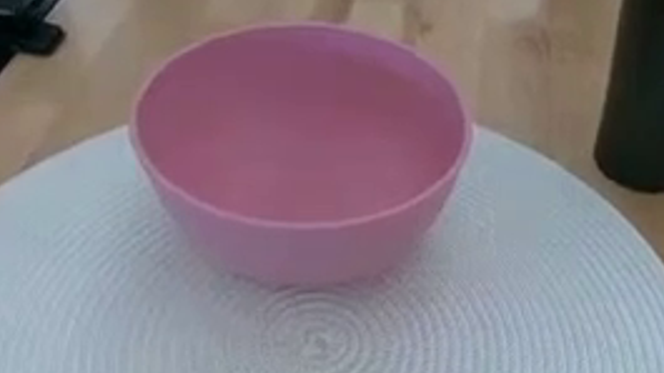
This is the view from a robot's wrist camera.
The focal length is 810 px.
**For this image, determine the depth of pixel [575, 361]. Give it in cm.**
35

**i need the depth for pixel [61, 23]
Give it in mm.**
563

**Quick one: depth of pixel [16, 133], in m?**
0.48

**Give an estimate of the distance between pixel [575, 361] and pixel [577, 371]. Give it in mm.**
6

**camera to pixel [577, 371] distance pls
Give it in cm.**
35

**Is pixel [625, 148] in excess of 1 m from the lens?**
nope

